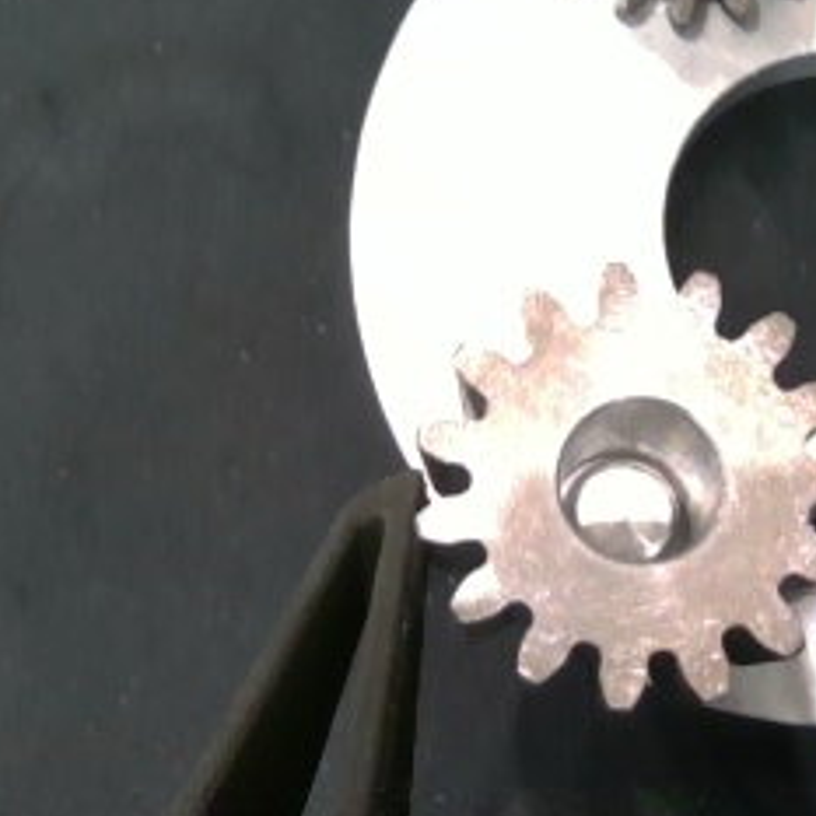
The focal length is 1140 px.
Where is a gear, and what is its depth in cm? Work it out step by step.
Location: (646, 495)
Edge pixels: (585, 328), (713, 695)
Apparent size = sqrt((713 - 585)^2 + (695 - 328)^2) = 389 px
Physical size ≈ 3.6 cm
Depth = focal length * physical size / apparent size = 1140 * 3.6 / 389 = 10.6 cm
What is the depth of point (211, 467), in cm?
17.0
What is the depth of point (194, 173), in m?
0.17
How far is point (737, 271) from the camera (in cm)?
17.3
